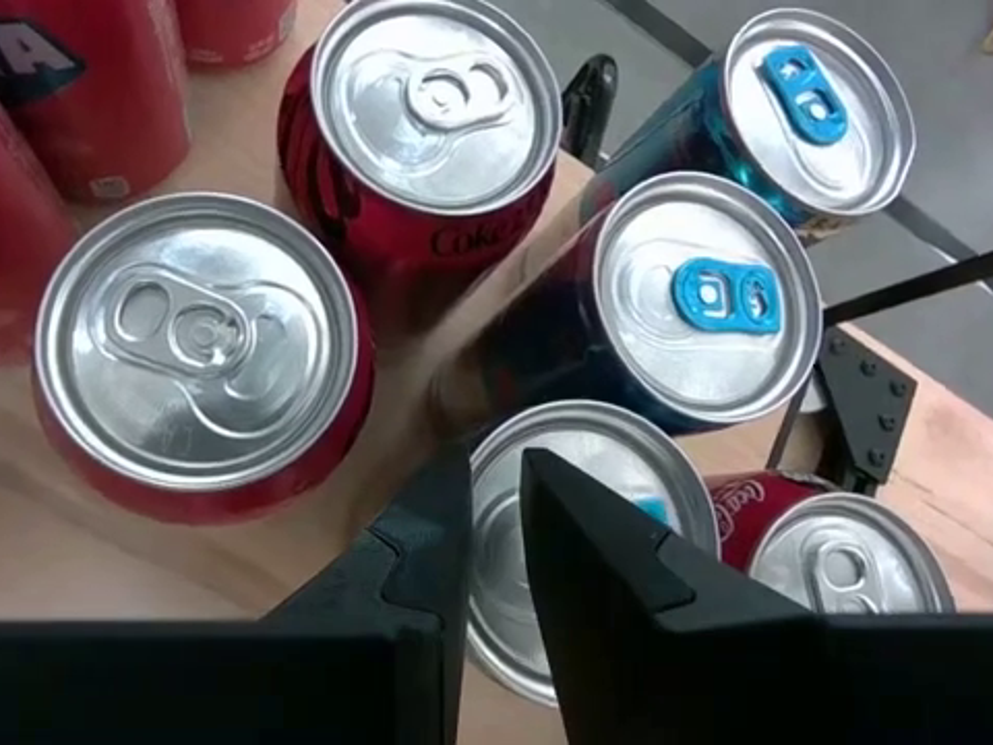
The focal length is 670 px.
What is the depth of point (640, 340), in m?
0.13
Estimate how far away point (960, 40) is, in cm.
172.1
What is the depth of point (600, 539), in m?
0.07
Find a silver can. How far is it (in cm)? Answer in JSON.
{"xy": [843, 557], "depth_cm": 14.1}
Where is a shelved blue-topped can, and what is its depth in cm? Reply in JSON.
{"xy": [787, 116], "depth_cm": 14.6}
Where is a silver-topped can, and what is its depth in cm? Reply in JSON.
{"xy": [203, 340], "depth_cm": 11.5}
